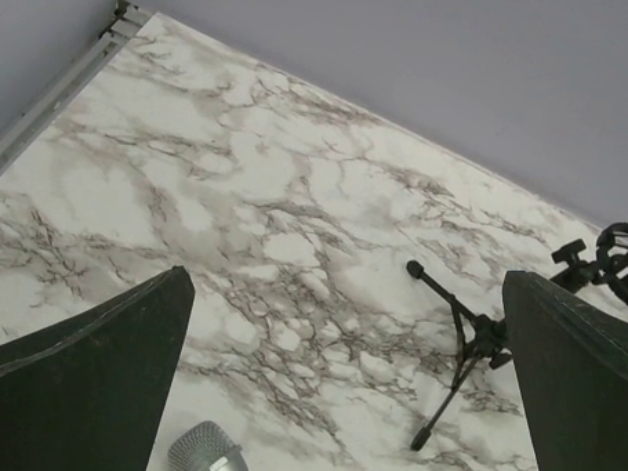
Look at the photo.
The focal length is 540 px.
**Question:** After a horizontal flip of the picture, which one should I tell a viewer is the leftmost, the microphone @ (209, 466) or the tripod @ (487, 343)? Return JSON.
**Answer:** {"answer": "the tripod"}

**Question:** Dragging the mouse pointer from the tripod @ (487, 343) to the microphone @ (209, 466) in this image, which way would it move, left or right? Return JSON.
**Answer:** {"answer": "left"}

